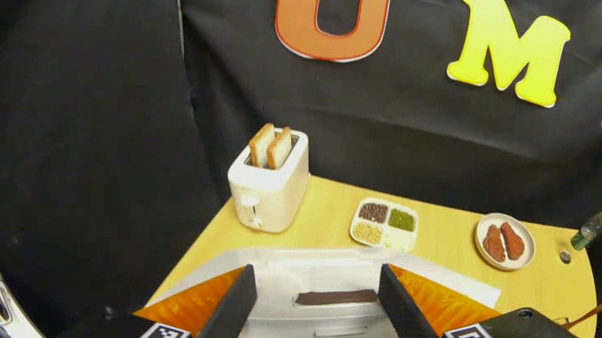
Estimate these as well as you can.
Work out how far the surface at (493, 95) is from the camera's viewpoint.
Approximately 492 mm.
Tell me the distance from the viewpoint to the surface at (389, 85).
Approximately 574 mm.
Is the surface at (328, 212) out past 300 mm from the camera?
Yes.
How far into the scene is the surface at (170, 93), counting from the camera?
Approximately 655 mm.
Quick one: depth of the surface at (447, 200)?
Approximately 703 mm.
The surface at (332, 32) or the surface at (215, 299): which one is nearer the camera?
The surface at (215, 299).
Roughly how far is the surface at (389, 85) from the surface at (170, 93) in the actual scene?
Approximately 586 mm.
